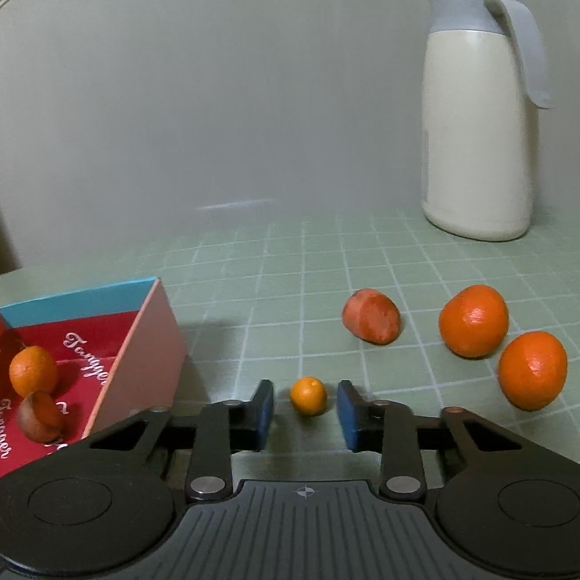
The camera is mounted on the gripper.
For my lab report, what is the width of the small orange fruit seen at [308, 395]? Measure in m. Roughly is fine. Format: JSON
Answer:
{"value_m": 0.02}
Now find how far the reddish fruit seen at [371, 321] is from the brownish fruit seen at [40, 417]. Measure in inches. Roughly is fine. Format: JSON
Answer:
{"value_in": 8}
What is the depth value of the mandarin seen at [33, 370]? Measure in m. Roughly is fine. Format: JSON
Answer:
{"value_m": 0.16}
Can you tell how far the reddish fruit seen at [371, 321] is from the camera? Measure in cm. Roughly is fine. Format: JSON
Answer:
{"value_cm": 19}
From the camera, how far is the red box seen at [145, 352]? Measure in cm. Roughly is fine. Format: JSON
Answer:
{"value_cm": 15}
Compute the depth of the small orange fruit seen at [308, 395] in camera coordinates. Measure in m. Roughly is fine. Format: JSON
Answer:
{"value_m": 0.15}
